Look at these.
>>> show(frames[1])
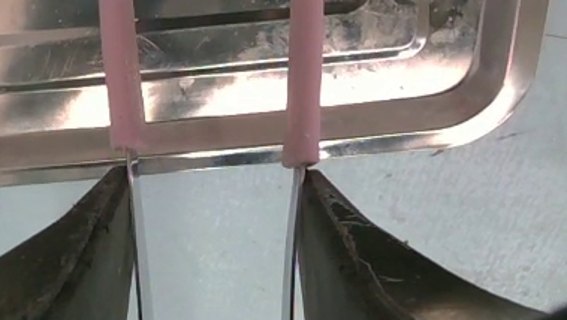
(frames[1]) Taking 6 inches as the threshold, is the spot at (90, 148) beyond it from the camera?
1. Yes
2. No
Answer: 1
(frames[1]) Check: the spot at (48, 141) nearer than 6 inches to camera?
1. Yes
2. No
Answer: 2
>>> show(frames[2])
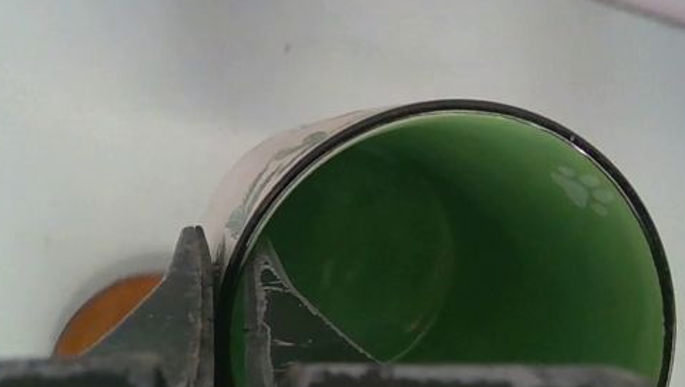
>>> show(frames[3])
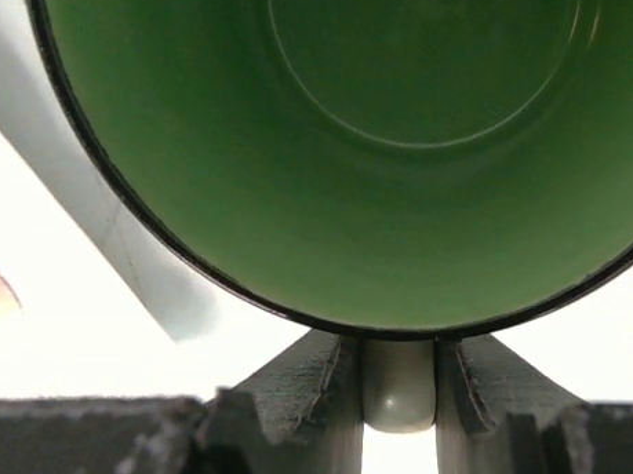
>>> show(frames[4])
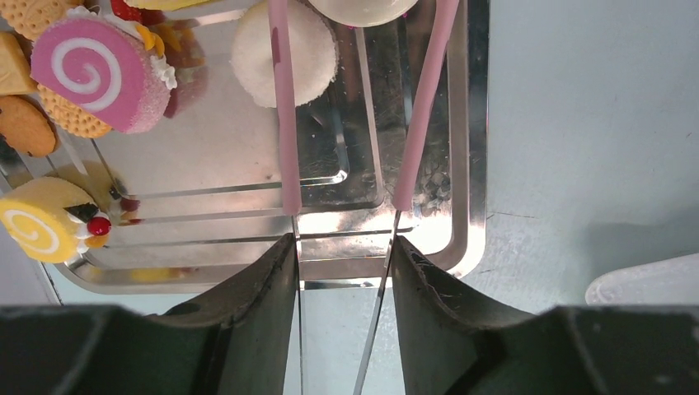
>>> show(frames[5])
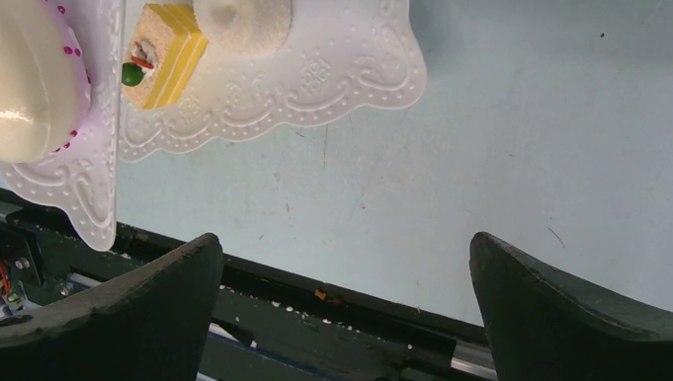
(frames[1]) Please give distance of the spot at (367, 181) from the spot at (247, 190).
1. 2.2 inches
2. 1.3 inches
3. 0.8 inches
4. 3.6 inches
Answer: 1
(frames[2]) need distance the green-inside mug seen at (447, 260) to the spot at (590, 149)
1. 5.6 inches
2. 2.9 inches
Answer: 2
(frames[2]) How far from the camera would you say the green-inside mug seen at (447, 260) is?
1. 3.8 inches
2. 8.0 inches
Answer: 2
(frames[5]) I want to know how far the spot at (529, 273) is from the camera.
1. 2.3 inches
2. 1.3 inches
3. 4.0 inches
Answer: 3
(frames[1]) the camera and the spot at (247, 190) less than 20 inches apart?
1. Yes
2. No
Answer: 1
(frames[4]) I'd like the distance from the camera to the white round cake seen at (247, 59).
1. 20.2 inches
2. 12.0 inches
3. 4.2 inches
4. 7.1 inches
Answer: 4
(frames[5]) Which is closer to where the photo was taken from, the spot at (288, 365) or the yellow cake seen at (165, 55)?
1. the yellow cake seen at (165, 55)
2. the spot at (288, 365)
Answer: 1
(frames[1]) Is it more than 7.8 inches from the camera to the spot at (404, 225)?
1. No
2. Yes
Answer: 2
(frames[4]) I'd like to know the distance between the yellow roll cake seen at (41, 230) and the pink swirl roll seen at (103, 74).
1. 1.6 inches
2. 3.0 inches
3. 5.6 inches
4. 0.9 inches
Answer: 3
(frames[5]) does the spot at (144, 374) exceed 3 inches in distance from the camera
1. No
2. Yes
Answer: 2
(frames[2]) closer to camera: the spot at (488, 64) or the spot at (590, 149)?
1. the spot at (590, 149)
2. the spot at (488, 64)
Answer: 1
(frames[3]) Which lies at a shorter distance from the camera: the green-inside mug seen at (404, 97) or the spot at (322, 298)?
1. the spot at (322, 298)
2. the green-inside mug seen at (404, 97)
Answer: 1
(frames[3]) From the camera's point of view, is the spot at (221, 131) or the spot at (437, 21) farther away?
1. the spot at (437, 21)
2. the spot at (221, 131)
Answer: 1
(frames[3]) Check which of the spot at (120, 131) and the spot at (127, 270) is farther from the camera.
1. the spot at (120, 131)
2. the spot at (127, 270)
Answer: 2
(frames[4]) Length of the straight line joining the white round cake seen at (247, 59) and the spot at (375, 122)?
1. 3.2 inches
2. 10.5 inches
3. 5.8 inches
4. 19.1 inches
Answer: 1
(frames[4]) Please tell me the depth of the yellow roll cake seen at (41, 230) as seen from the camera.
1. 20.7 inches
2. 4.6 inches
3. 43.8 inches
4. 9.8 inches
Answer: 4
